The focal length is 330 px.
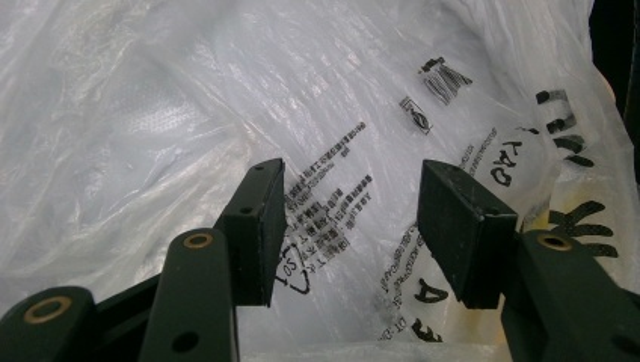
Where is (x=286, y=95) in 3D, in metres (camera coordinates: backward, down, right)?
(-0.143, -0.037, -0.015)

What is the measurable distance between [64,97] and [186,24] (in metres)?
0.054

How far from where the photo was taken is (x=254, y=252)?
72mm

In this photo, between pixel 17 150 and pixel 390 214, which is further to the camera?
pixel 390 214

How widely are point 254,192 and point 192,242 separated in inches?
0.75

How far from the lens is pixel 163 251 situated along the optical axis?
0.103 meters

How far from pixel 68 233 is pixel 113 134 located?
34mm

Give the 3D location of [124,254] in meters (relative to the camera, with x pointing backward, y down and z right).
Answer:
(-0.098, 0.022, -0.059)

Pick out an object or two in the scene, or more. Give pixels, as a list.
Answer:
- crumpled clear plastic bag [227, 113]

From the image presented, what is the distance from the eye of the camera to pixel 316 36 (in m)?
0.163

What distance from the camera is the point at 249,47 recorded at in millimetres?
144

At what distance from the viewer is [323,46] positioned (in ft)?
0.535

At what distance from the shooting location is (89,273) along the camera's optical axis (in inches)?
3.64

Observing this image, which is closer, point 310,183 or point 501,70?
point 310,183

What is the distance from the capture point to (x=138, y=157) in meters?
0.109

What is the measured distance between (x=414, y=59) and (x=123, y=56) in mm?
149

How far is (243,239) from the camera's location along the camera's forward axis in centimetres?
7.1

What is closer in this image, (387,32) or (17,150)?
(17,150)
